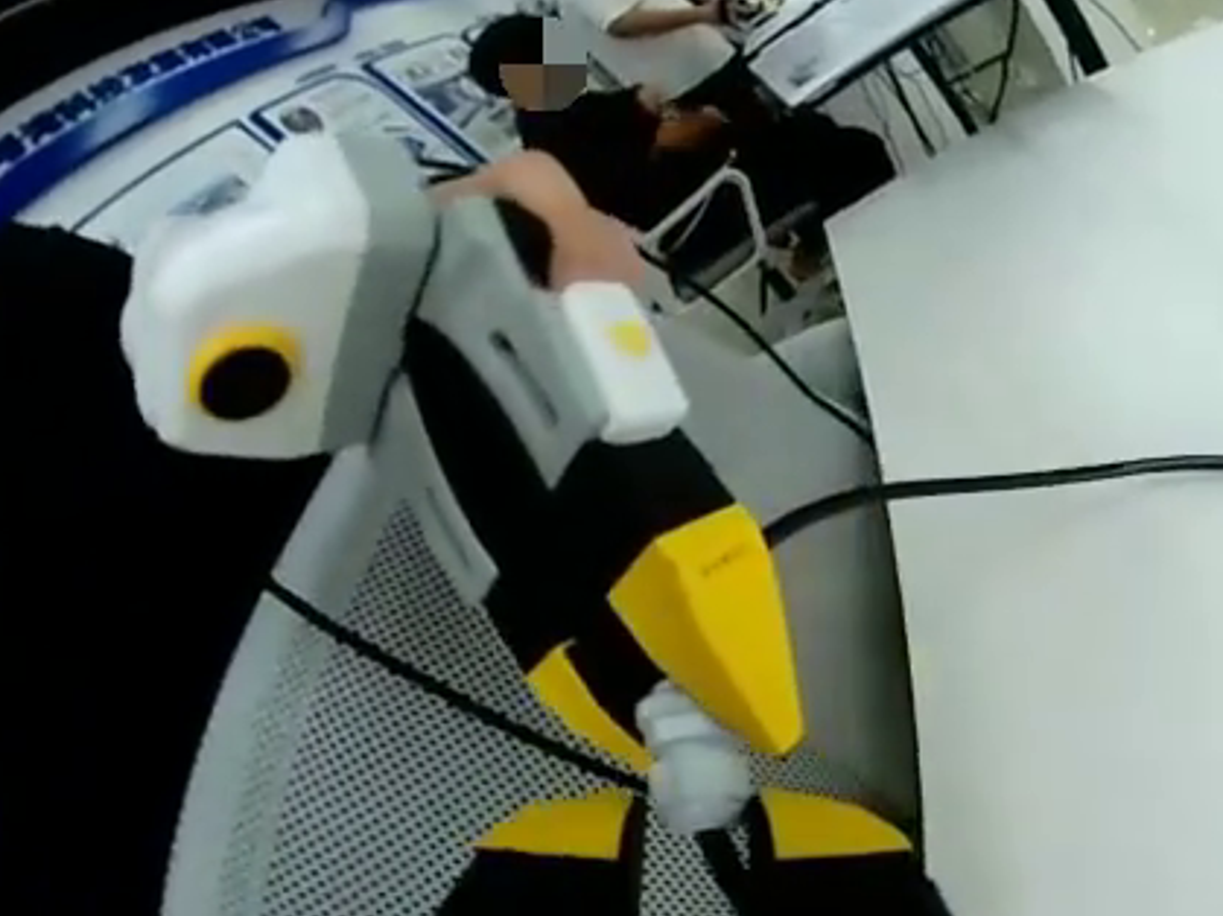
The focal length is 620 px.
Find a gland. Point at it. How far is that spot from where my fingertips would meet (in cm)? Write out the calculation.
Where the fingertips would meet: at (721, 807), depth: about 12.5 cm
Gland: at (696, 771), depth: about 10.9 cm
Forward = object depth - fingertip depth = 10.9 - 12.5 = -1.6 cm
Right of the fingertips: about -0.5 cm
Down from the fingertips: about -1.6 cm
Total distance = sqrt(forward^2 + right^2 + down^2) = sqrt((-1.6)^2 + (-0.5)^2 + (-1.6)^2) = 2.3 cm
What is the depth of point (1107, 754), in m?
0.174
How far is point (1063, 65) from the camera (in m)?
1.235
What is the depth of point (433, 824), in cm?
17.4
